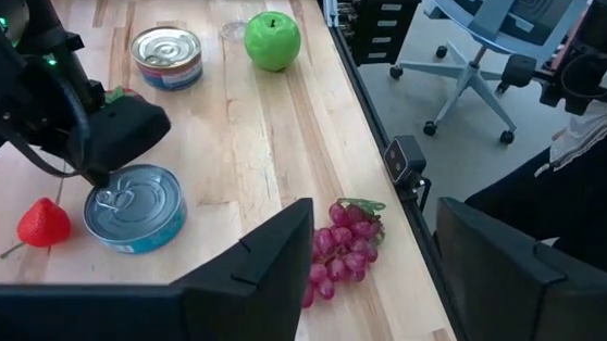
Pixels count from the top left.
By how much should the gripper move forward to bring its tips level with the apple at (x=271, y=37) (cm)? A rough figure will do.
41 centimetres
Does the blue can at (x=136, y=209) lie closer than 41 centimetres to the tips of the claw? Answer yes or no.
yes
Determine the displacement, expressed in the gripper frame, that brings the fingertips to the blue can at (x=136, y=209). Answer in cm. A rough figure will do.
21 centimetres left / 11 centimetres down / 20 centimetres forward
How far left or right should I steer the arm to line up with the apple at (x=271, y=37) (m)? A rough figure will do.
0.11 metres left
